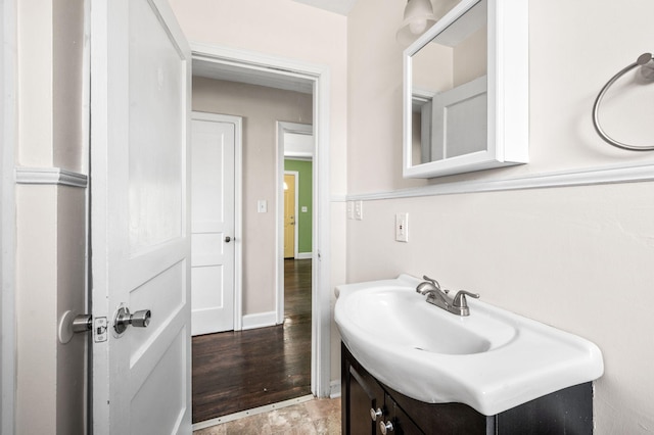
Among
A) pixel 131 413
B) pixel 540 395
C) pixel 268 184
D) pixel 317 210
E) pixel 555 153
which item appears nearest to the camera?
pixel 540 395

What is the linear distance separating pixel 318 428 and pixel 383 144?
149 cm

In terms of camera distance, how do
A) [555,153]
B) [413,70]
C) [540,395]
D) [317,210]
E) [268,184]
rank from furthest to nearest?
[268,184] > [317,210] > [413,70] > [555,153] > [540,395]

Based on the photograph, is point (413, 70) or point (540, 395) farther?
point (413, 70)

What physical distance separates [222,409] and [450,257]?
1527mm

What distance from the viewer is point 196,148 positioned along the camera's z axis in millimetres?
2557

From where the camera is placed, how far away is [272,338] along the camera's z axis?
2549 mm

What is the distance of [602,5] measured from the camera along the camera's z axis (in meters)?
0.62

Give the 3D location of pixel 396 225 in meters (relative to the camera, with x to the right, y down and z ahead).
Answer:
(0.31, 0.03, 1.32)

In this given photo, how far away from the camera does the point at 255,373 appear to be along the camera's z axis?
6.63ft

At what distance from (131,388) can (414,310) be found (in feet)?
2.94

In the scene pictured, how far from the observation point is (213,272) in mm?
2631

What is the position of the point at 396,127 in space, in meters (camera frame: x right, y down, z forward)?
(0.33, -0.42, 1.37)

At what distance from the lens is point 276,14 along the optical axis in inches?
66.3

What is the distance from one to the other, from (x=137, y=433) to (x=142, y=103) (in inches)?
41.1

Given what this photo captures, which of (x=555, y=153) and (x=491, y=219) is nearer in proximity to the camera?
(x=555, y=153)

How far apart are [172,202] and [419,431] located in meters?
1.15

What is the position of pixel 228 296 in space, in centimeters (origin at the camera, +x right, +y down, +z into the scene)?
(-90, 72, 268)

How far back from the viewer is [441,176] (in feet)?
3.46

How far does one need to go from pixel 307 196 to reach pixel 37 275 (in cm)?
630

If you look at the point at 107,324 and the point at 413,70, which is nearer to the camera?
the point at 107,324

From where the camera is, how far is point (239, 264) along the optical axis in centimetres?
267

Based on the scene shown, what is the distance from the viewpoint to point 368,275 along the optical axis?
1.58m
